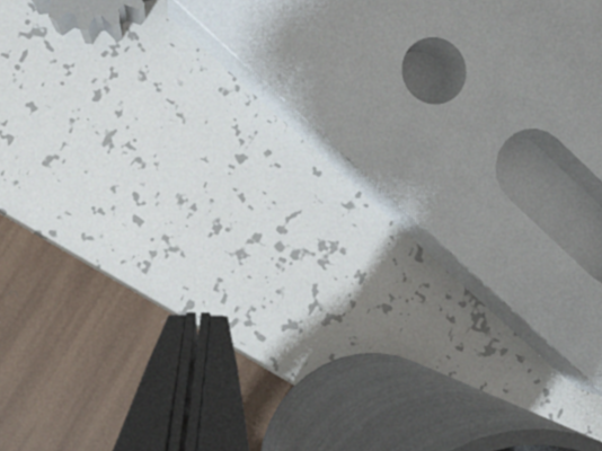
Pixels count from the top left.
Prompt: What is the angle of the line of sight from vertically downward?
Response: 11°

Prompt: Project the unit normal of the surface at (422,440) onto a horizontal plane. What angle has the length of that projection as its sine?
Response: 90°

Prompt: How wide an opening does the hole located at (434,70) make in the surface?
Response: 0.022 meters

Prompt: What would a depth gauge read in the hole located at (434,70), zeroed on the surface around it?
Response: 0.016 meters

